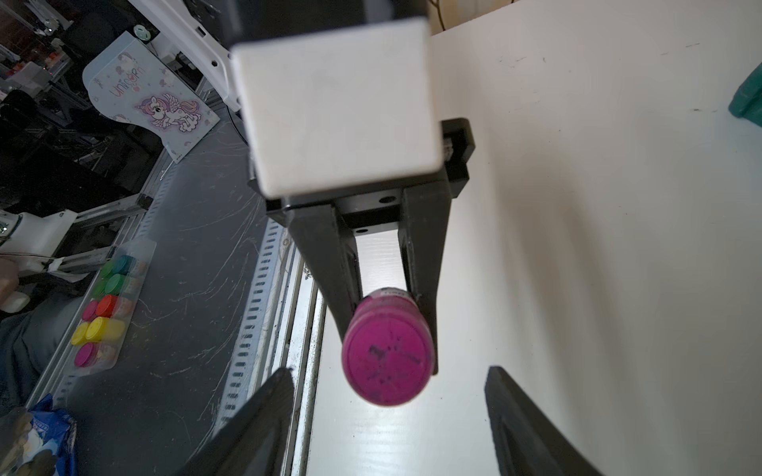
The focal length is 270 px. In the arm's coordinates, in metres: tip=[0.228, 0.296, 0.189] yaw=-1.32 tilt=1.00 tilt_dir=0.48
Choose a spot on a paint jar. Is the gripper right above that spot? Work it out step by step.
Paint jar: pixel (387, 348)
Going straight down, the gripper lands at: (387, 386)
Gap right in the image: about 0.002 m
Gap up in the image: about 0.012 m
Image right, in the arm's axes = (cos(yaw), sin(yaw)) = (cos(-1.32), sin(-1.32)) = (0.248, -0.969)
Image up, in the arm's axes = (-sin(yaw), cos(yaw)) = (0.969, 0.248)
Move = gap right * image right + gap up * image up = 0.002 * (0.248, -0.969) + 0.012 * (0.969, 0.248) = (0.012, 0.001) m
Goal = tip + move = (0.228, 0.296) + (0.012, 0.001) = (0.240, 0.297) m
Distance to move = sqrt(0.012^2 + 0.001^2) = 0.012 m
Lined up (within 0.02 m)? 0.012 < 0.02, so yes
